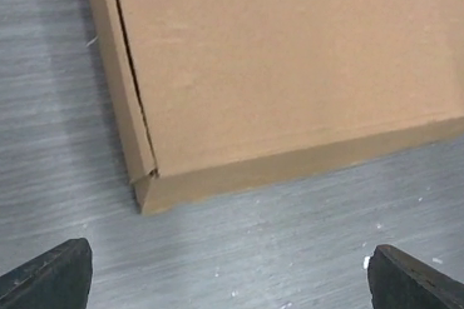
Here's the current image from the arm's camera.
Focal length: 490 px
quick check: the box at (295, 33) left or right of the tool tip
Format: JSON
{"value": "right"}
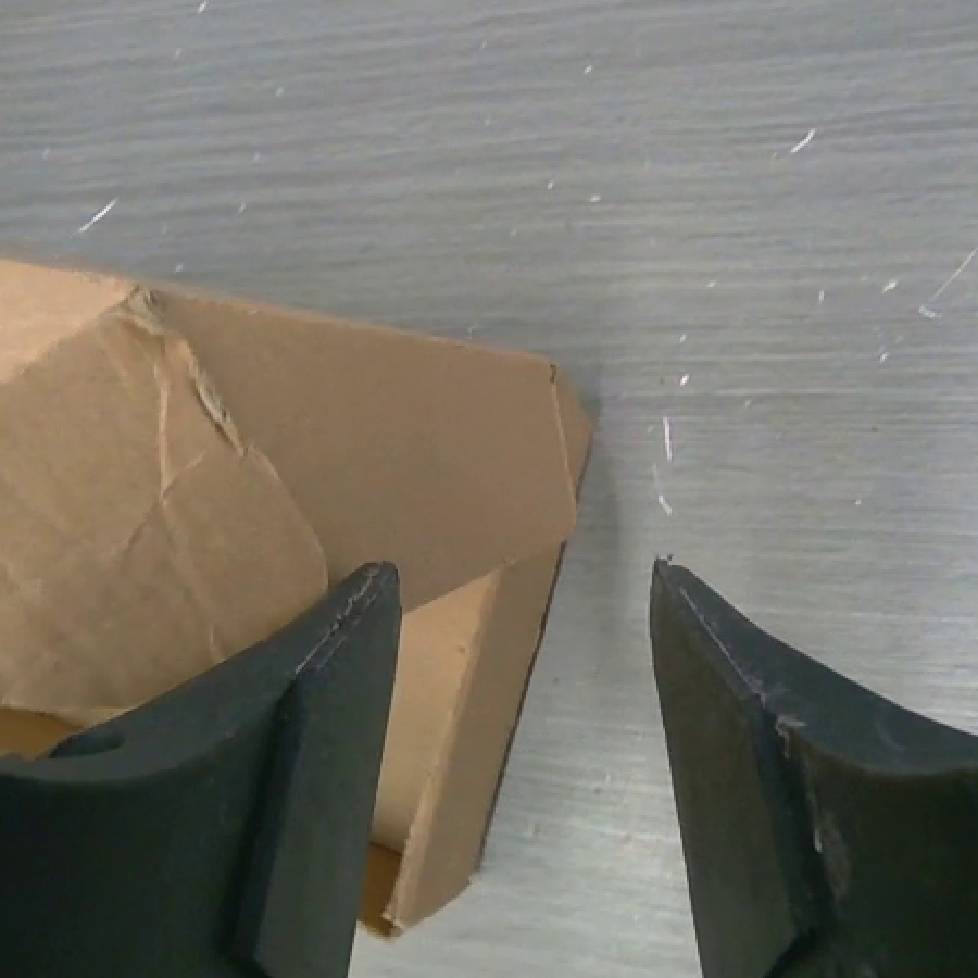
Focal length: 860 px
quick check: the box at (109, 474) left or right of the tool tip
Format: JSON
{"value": "left"}
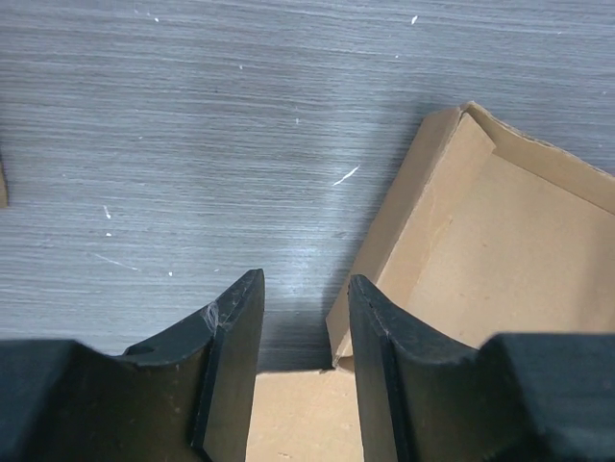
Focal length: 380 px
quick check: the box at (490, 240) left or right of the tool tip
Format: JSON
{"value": "right"}
